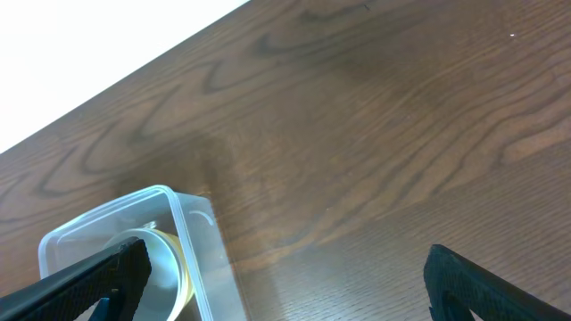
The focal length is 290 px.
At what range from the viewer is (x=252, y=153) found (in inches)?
15.01

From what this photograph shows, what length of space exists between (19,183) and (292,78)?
1.630ft

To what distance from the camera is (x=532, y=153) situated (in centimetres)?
29.7

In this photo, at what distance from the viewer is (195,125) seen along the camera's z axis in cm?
41.2

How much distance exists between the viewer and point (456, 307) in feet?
0.268

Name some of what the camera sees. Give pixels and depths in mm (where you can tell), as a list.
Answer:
- pale bowl (157, 259)
- container (193, 218): 363 mm

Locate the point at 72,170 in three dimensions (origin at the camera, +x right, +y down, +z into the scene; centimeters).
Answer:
(-33.8, 1.8, 46.1)

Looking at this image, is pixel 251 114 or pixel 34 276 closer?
pixel 251 114

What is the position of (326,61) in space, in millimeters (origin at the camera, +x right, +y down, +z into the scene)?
(57, -126, 373)

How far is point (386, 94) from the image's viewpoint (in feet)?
1.137

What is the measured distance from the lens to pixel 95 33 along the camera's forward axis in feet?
1.259

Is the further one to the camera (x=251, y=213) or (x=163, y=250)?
(x=251, y=213)

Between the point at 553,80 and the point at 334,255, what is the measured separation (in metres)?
0.299

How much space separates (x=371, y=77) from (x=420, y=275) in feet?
0.767

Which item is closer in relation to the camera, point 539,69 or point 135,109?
point 539,69

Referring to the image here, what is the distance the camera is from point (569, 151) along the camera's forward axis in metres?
0.289

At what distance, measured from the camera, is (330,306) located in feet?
1.071

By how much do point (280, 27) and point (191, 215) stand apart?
27.9cm
